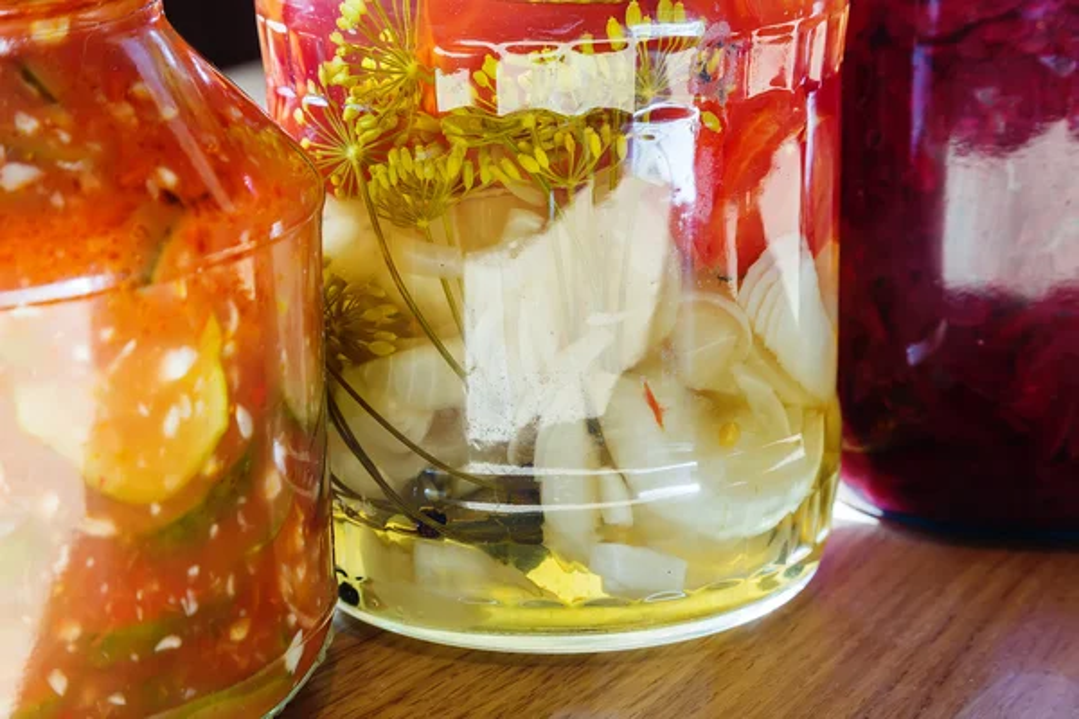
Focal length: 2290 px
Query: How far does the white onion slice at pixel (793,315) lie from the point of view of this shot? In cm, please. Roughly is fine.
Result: about 41 cm
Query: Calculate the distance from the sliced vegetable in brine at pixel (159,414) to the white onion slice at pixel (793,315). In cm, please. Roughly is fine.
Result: about 12 cm
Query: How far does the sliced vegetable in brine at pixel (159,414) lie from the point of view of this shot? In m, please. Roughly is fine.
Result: about 0.34 m
